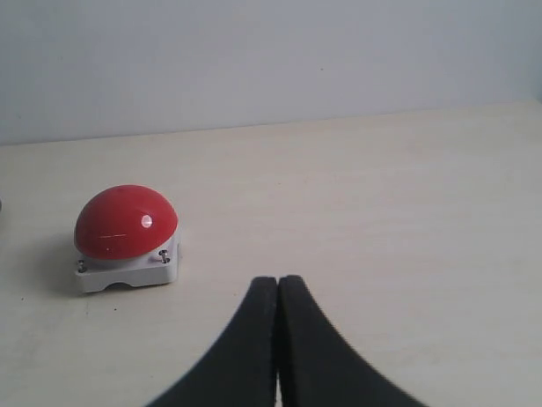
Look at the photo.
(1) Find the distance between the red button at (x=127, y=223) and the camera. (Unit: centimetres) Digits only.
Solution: 36.1
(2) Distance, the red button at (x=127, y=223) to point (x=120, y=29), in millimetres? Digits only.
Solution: 353
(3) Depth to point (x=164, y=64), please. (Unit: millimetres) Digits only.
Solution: 624
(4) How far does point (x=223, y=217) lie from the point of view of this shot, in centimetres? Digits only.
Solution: 48.9
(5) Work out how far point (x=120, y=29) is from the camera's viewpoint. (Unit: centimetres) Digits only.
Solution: 59.0
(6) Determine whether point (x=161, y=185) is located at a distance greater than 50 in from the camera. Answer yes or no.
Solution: no
